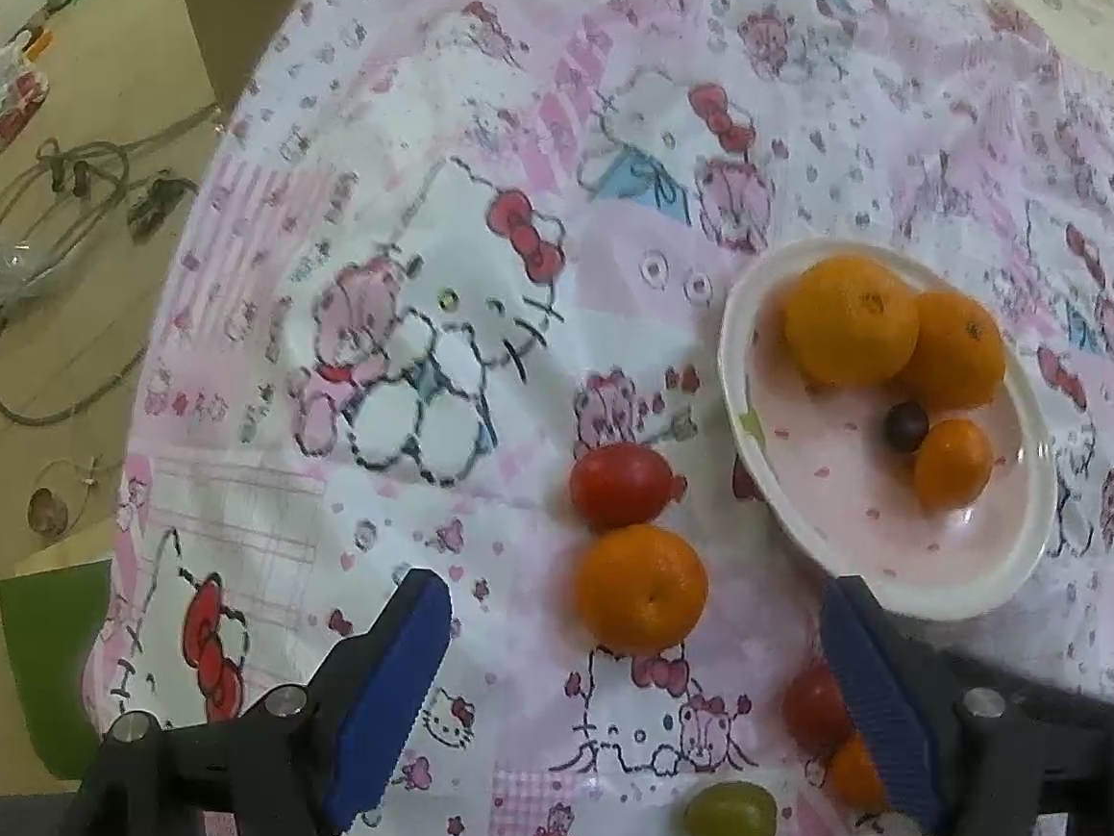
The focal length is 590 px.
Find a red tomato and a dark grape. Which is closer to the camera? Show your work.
Red tomato: at (623, 484), depth ≈ 20.3 cm
Dark grape: at (906, 426), depth ≈ 25.8 cm
Comparison: 20.3 < 25.8
Closer to the camera: red tomato
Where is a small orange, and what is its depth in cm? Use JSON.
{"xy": [856, 772], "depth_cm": 18.2}
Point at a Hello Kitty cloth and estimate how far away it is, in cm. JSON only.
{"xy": [438, 349], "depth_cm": 21.0}
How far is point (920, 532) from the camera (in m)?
0.251
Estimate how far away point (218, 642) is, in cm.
16.3
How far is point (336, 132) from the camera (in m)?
0.252
